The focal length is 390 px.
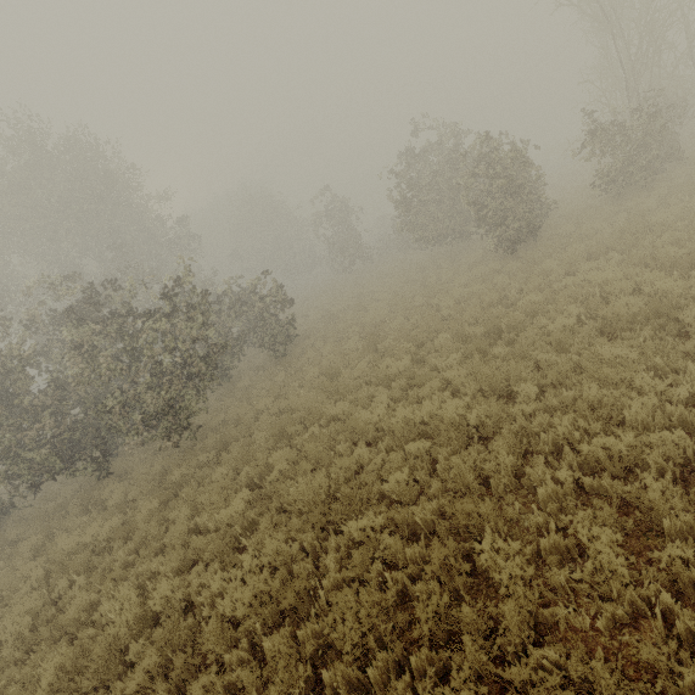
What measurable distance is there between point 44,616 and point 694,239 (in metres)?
16.7

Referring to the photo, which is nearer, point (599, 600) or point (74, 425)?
point (599, 600)

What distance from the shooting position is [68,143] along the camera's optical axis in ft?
66.7

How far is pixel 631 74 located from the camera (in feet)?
59.5

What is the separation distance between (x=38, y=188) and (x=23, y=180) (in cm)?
80

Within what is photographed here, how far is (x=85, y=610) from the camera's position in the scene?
731 centimetres

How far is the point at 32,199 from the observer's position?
21.4m

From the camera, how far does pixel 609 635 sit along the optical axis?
380 centimetres

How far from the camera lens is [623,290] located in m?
8.83

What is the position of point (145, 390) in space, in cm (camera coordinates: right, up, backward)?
(-620, -129, -1185)

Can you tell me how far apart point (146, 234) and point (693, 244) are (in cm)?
2835

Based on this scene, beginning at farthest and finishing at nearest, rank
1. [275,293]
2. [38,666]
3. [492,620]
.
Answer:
[275,293]
[38,666]
[492,620]

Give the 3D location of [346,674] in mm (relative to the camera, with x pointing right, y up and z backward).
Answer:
(-17, -3440, -4234)

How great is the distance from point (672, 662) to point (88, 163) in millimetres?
28872

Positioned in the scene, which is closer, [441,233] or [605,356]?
[605,356]

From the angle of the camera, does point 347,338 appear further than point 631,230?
Yes

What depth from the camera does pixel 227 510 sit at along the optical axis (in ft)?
25.1

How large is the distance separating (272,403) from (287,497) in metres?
5.53

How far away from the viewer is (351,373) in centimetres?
1236

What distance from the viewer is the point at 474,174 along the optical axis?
1539 centimetres

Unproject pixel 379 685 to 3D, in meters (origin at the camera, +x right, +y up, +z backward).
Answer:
(0.32, -3.44, -4.11)

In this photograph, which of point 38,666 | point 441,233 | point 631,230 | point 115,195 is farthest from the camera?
point 115,195
